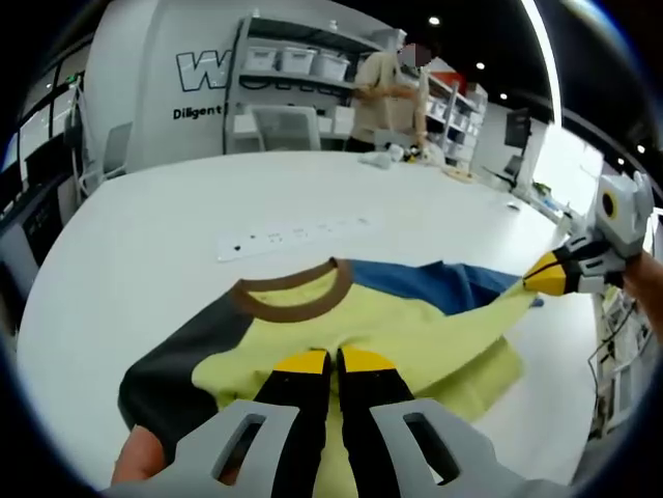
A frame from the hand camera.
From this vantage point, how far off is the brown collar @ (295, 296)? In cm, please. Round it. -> about 23 cm
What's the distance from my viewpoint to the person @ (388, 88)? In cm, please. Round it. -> about 103 cm
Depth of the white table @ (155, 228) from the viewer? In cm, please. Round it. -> about 28 cm
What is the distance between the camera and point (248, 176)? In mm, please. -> about 509 mm
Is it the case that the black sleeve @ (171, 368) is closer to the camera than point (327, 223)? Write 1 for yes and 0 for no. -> 1
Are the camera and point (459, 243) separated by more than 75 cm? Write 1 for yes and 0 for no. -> 0
